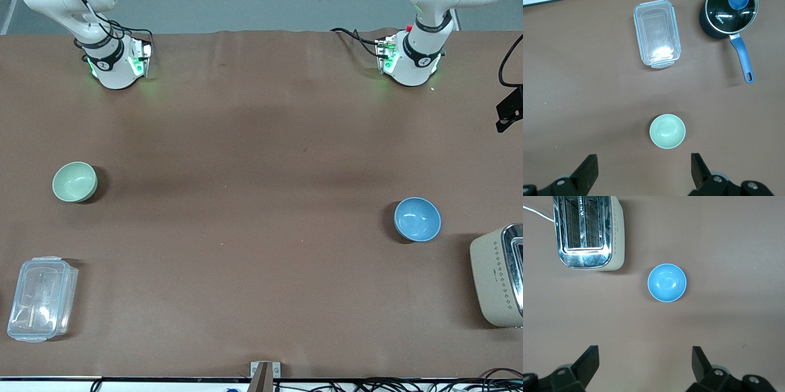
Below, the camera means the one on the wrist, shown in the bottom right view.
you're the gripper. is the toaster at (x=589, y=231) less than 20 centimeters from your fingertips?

nope

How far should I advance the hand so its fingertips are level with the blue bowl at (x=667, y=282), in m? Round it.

Close to 0.44 meters.

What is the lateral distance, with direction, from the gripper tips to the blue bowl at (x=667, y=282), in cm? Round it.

About 5 centimeters to the right.

